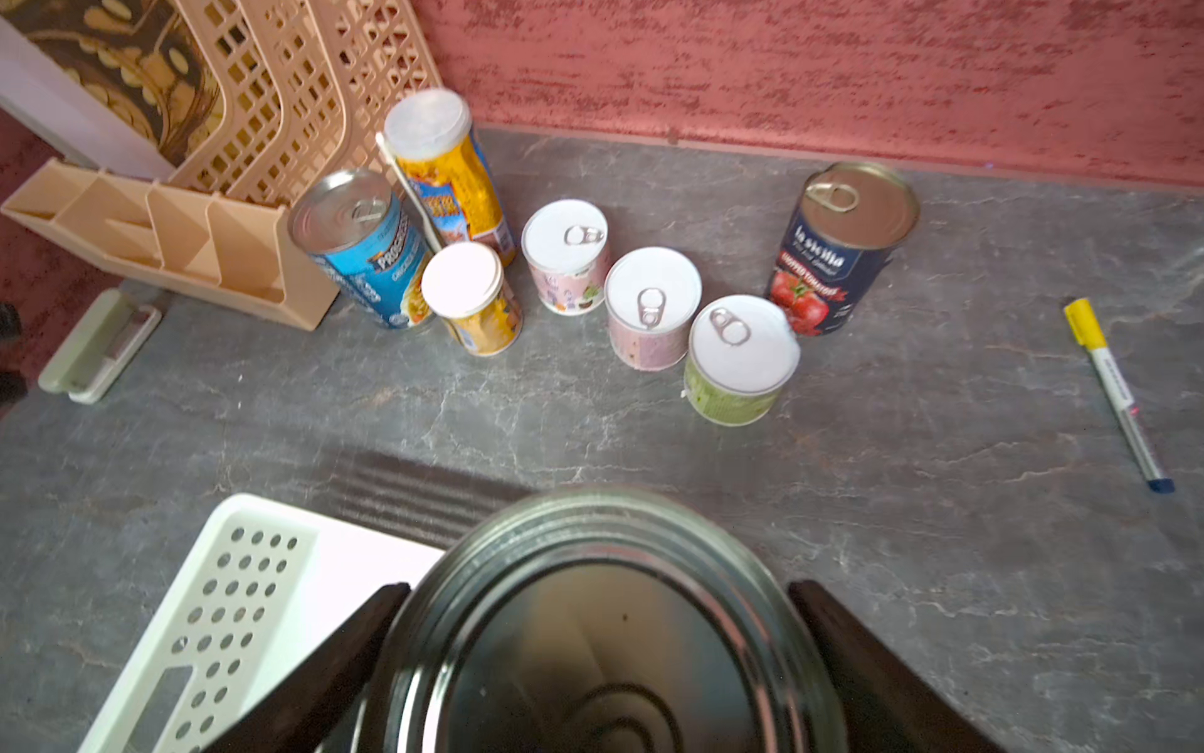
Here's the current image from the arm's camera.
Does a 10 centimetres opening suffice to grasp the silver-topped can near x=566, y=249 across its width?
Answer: yes
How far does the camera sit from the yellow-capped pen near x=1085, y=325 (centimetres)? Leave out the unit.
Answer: 33.0
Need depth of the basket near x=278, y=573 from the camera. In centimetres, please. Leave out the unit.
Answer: 30.5
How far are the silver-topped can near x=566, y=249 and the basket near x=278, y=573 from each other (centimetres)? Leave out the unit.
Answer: 31.6
